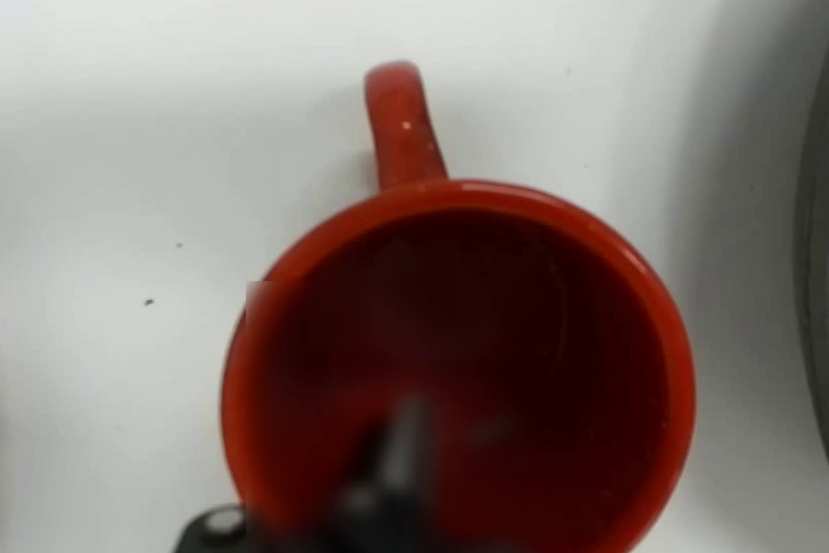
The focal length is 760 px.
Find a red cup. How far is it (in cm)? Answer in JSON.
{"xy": [461, 296], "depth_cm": 22.0}
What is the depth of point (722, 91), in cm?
21.9
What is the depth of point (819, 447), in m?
0.25
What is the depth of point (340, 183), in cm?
21.6
